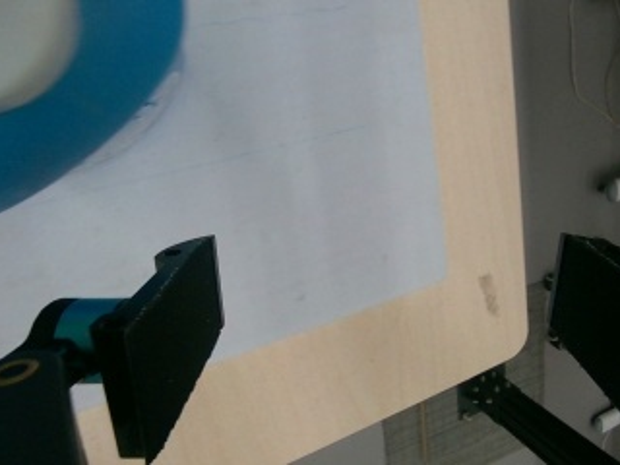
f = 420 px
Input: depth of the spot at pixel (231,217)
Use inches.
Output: approx. 10.1 inches
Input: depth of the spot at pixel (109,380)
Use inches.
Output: approx. 2.6 inches
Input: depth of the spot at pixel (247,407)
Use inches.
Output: approx. 11.8 inches
